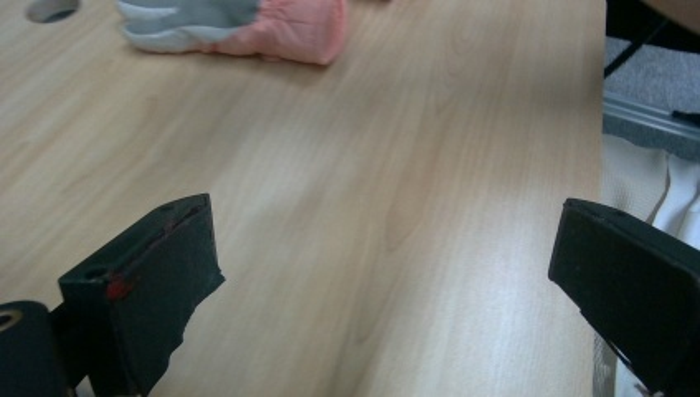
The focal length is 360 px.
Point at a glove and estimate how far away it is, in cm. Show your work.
Location: (289, 28)
Opposite edges: (122, 32), (344, 32)
Size in the image = 344 - 122 = 222 px
Physical size ≈ 19.1 cm
Depth = focal length · physical size / size in the image = 360 · 19.1 / 222 = 31.0 cm
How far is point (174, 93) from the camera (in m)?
0.30
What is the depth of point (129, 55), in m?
0.32
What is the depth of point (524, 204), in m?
0.25
